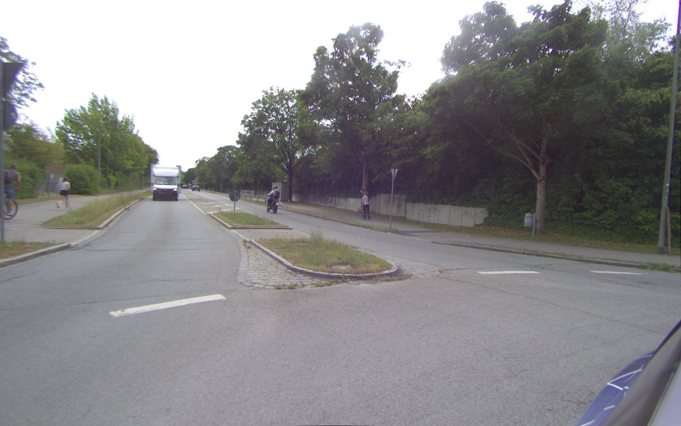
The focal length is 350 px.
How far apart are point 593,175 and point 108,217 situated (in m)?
21.1

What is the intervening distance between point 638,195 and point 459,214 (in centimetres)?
812

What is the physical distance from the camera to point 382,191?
30.0 meters

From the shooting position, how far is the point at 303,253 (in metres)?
7.84

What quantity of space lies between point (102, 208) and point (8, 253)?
9.88m

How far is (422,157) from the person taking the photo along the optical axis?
2061 centimetres

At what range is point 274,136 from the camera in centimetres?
4278

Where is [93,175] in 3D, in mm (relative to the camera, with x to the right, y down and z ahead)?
(-23975, -3170, 34780)

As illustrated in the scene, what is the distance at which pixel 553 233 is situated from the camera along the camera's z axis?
47.2ft

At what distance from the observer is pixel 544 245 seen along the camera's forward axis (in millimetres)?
12101

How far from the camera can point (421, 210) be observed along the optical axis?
77.2ft

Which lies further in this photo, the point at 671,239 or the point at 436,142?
the point at 436,142

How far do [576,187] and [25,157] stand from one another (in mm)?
32100

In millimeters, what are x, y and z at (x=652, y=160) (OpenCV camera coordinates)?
(12729, -1883, 14150)

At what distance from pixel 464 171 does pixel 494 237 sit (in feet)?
23.8

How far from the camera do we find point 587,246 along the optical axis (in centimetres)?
1206

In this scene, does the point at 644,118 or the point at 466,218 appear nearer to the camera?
the point at 644,118

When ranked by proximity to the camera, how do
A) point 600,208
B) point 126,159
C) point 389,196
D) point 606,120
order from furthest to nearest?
point 126,159 > point 389,196 > point 606,120 > point 600,208

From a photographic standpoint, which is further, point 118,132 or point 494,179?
point 118,132

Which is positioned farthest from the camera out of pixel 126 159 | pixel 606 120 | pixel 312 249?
pixel 126 159

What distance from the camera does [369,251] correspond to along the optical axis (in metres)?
9.62

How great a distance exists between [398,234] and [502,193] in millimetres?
6712

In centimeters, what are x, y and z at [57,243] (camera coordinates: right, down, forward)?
(-640, 76, 809)
